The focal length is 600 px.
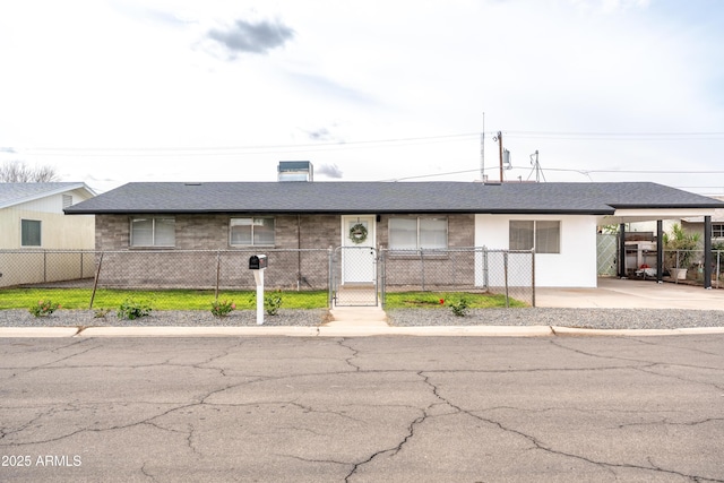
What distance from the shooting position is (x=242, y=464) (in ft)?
14.8

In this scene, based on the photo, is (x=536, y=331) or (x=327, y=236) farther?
(x=327, y=236)

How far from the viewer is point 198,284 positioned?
63.4ft

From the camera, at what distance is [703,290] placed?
1956 cm

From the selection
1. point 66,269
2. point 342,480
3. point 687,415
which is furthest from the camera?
point 66,269

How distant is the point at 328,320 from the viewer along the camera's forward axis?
1215 cm

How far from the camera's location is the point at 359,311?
44.0 feet

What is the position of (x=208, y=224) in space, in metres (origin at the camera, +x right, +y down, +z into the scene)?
(-4.97, -0.55, 19.53)

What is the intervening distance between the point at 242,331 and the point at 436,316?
4.03m

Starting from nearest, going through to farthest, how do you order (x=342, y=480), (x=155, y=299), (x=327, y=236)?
(x=342, y=480), (x=155, y=299), (x=327, y=236)

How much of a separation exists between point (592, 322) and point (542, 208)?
7.57 m

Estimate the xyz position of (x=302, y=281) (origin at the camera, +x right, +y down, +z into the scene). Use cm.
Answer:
(-189, 126, 1920)

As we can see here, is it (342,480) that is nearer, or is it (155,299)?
(342,480)

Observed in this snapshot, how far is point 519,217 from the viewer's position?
19734mm

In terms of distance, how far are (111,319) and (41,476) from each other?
331 inches

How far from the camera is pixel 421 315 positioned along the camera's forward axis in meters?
12.7

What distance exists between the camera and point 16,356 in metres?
8.84

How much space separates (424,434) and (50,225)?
71.8 feet

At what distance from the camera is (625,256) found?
86.1 ft

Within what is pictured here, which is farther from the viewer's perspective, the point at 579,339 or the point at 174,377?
the point at 579,339

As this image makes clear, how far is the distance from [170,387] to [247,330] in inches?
163

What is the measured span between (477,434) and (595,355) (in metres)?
4.58

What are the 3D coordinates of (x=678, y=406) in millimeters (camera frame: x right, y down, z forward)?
(3202, 1673, 6102)
